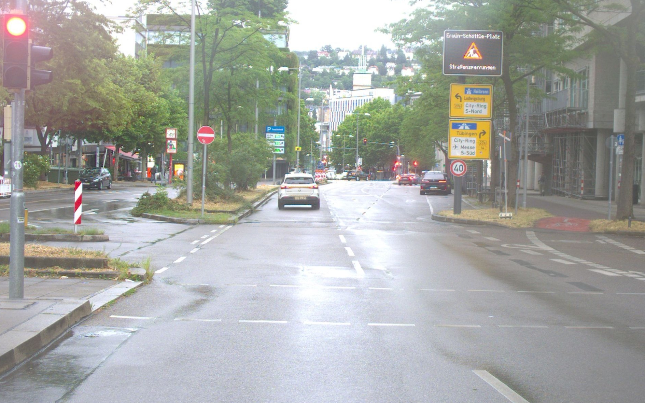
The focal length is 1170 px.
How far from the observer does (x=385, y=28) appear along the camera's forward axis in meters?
47.0

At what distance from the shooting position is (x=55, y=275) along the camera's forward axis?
655 inches

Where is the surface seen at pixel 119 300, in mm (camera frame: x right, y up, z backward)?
(-2431, -1172, -14013)

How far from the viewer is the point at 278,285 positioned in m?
16.8

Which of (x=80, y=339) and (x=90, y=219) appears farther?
(x=90, y=219)

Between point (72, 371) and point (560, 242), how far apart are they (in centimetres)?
2220

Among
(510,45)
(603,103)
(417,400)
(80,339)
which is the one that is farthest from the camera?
(603,103)

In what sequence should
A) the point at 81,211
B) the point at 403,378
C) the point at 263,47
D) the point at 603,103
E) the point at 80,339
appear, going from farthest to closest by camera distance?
the point at 603,103
the point at 263,47
the point at 81,211
the point at 80,339
the point at 403,378

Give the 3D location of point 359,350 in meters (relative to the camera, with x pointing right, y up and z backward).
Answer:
(0.34, -1.37, -10.85)

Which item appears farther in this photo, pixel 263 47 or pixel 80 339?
pixel 263 47

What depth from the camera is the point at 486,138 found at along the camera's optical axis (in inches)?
1641

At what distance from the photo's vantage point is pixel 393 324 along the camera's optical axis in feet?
42.0

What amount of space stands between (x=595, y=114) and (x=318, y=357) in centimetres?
6173

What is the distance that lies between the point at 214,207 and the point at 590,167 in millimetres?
35866

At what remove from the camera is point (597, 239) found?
3161 cm

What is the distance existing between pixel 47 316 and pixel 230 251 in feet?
41.6

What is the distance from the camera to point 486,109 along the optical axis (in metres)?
41.6

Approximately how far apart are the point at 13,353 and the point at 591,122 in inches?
2503

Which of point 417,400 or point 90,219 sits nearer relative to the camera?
point 417,400

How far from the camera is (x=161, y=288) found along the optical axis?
16077 millimetres

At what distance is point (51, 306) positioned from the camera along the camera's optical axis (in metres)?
12.2

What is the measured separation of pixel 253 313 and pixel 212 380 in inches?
169

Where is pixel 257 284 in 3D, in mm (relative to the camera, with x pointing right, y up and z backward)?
(-935, -1186, -16906)
